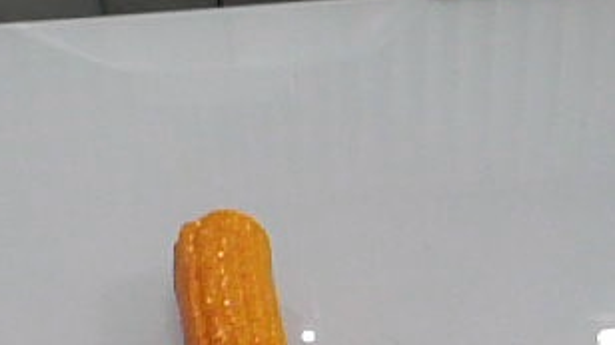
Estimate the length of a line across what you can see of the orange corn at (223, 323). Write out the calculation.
Actual size ≈ 3.9 cm
Edge pixels: (184, 330), (279, 315)
Size in pixels = √((279 − 184)² + (330 − 315)²) = 96 px
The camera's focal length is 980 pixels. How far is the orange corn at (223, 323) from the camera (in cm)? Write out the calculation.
Distance = focal length × actual size / size in pixels = 980 × 3.9 / 96 = 39.8 cm
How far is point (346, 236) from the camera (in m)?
0.520
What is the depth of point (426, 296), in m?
0.466
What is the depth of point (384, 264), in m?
0.493
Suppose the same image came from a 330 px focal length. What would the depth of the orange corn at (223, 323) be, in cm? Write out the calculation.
Distance = focal length × actual size / size in pixels = 330 × 3.9 / 96 = 13.4 cm
